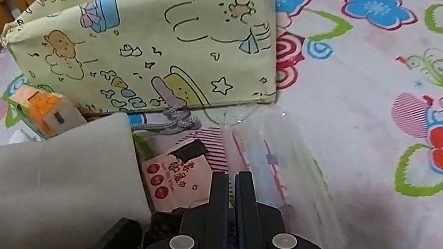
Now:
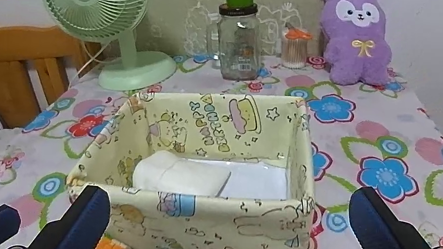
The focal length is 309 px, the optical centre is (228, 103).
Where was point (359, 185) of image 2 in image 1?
[344, 15]
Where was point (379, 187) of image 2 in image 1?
[369, 16]
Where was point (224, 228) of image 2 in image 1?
[159, 35]
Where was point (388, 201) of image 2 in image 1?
[382, 27]
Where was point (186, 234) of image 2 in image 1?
[123, 58]
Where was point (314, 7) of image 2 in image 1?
out of view
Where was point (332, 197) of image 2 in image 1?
[313, 28]
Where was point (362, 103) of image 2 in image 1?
out of view
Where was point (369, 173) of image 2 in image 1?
[356, 6]
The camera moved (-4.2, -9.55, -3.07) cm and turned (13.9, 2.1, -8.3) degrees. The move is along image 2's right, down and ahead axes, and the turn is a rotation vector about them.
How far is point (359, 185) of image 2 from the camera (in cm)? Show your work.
In image 1: (344, 15)
Lens distortion: too large to triangulate
Depth ~ 32.9 cm
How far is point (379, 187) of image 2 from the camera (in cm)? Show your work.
In image 1: (369, 16)
Lens distortion: too large to triangulate
Depth ~ 32.2 cm
